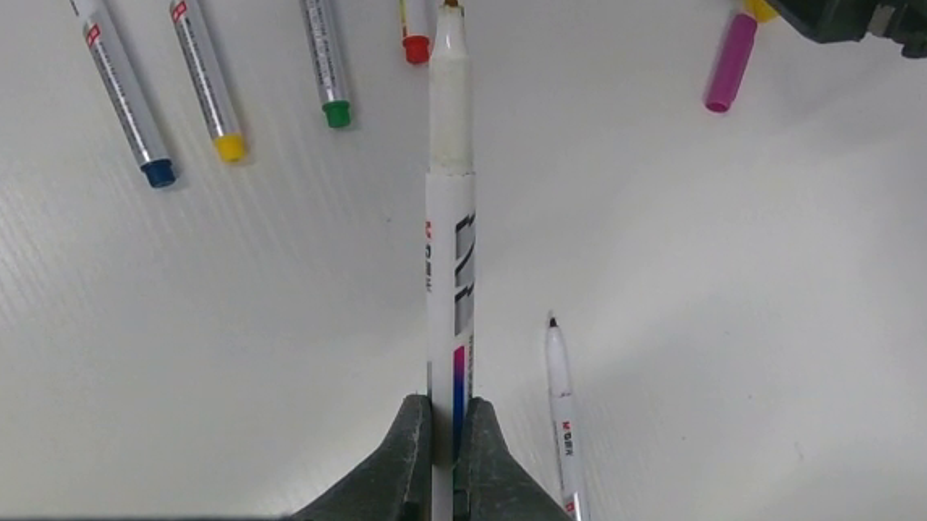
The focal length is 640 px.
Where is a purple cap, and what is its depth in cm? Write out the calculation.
Pixel: (733, 59)
Opposite edges: (716, 112), (747, 15)
Size in the image = √((747 - 716)² + (112 - 15)²) = 102 px
Physical size ≈ 4.4 cm
Depth = focal length × physical size / size in the image = 640 × 4.4 / 102 = 27.6 cm
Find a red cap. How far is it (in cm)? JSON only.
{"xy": [416, 46], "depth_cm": 24.3}
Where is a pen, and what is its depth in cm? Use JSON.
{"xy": [107, 50], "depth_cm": 21.4}
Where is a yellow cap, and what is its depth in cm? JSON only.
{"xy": [230, 146], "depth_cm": 22.7}
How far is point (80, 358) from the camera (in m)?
0.223
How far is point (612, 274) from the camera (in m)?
0.279
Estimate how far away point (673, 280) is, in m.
0.288
